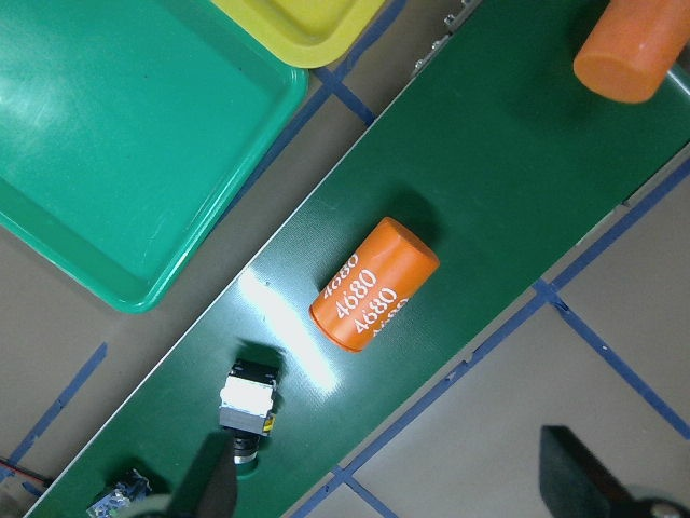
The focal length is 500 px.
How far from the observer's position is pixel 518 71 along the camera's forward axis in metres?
0.301

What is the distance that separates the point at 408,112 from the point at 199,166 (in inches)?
6.96

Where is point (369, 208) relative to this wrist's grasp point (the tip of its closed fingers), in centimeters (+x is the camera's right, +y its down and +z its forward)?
(0.3, -9.1, 17.1)

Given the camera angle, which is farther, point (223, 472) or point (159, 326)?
point (159, 326)

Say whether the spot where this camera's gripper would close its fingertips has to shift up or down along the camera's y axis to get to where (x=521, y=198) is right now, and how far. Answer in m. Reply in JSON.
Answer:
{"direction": "up", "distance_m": 0.097}

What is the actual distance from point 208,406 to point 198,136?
0.678 feet

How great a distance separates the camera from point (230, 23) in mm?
368

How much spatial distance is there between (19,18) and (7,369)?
1.001 ft

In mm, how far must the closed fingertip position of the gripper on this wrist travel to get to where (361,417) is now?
215

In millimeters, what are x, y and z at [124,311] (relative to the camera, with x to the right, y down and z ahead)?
(-181, 42, 408)

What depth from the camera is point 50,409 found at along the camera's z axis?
1.539 feet

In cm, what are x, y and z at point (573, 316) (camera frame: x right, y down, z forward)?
(18.3, 4.7, 40.7)

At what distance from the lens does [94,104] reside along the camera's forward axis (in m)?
0.392

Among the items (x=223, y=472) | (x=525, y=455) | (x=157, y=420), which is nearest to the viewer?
(x=223, y=472)

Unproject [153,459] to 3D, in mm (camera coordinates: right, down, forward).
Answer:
(-151, 156, 390)

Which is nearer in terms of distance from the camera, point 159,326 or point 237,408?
point 237,408

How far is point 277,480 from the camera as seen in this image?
38.7cm

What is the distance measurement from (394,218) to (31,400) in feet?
1.277

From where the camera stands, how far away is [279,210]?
1.329 feet

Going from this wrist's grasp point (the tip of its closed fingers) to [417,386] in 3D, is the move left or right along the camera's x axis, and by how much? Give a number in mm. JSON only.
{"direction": "right", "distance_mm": 39}

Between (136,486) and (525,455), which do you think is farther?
(525,455)

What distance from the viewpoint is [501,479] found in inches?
17.69

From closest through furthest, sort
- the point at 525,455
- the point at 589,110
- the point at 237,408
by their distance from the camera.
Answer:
the point at 589,110 < the point at 237,408 < the point at 525,455

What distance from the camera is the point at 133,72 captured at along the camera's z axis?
38.4 centimetres

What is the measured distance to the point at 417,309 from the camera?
346 mm

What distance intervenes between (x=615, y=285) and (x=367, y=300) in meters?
0.217

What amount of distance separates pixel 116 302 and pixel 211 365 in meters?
0.105
